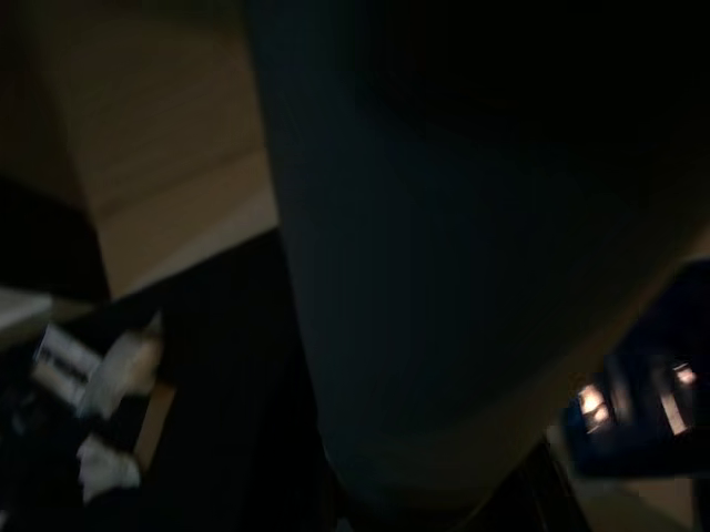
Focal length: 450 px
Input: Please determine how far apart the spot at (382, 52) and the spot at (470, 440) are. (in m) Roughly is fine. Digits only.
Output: 0.07
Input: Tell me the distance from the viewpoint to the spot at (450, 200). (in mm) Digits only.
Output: 74
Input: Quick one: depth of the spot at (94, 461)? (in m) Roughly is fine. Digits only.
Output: 0.69
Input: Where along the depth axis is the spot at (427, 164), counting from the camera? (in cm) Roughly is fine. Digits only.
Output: 7
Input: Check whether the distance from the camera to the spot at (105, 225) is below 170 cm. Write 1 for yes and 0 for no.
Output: 1
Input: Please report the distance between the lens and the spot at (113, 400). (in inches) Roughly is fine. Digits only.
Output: 27
